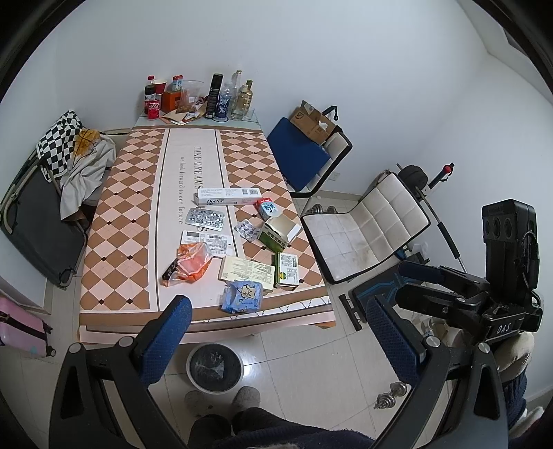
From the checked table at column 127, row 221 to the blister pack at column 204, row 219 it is 23 cm.
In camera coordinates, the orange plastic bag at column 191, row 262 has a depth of 47 cm.
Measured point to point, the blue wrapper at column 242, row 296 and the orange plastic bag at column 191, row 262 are 15 cm apart.
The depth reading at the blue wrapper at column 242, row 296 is 49 cm.
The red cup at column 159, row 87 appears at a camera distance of 77 cm.
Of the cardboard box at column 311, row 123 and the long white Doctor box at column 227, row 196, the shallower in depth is the long white Doctor box.
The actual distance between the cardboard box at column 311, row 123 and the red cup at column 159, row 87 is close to 89 cm.
